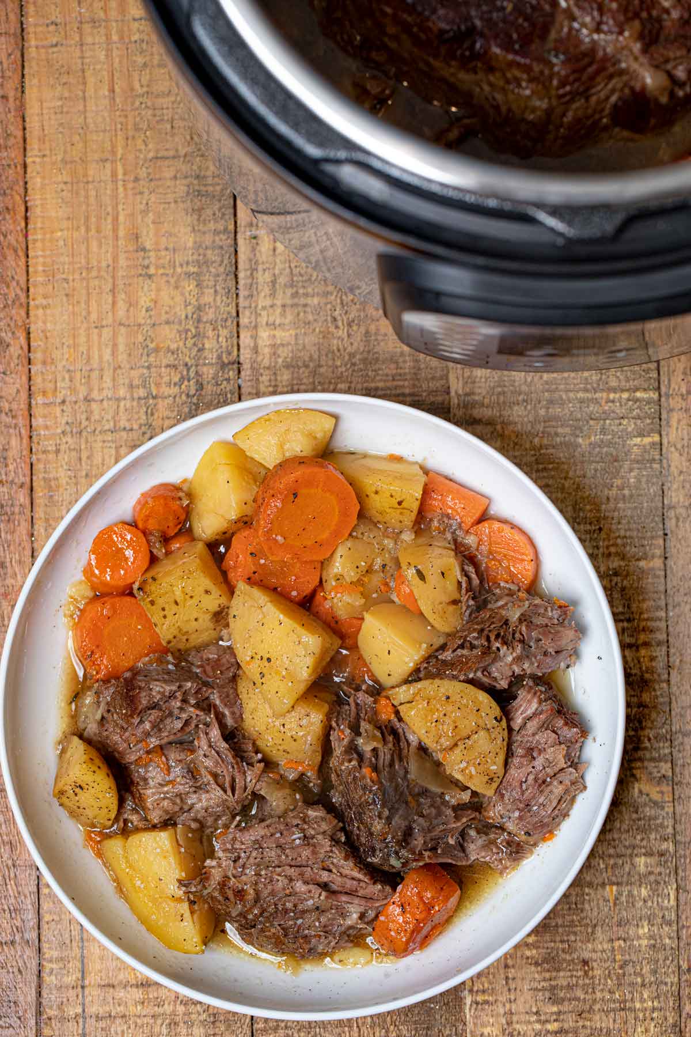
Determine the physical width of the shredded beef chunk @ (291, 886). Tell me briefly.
Just about 2.7 inches.
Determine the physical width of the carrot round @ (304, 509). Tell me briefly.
Just about 1.6 inches.
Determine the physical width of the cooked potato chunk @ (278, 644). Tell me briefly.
Just about 1.8 inches.
